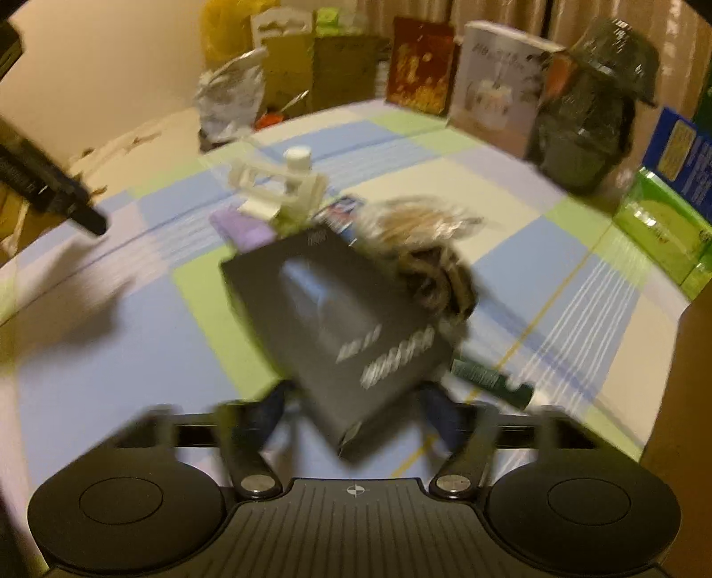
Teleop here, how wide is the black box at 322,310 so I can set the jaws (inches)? 2.5 in
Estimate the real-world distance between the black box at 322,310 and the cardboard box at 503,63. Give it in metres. I'd say 0.414 m.
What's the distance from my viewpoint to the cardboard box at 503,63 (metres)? 0.314 m from the camera.
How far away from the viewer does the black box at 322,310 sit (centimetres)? It's about 14.6 cm away.
